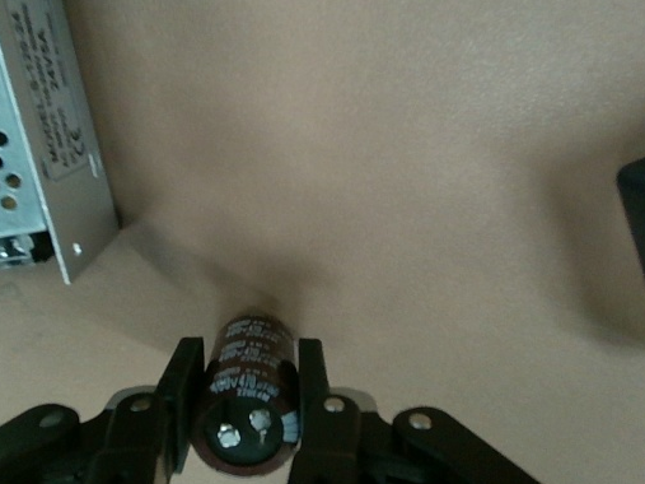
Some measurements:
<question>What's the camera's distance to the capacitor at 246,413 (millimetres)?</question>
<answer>128</answer>
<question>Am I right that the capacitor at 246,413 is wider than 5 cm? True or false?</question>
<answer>False.</answer>
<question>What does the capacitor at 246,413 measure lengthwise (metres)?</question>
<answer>0.05</answer>
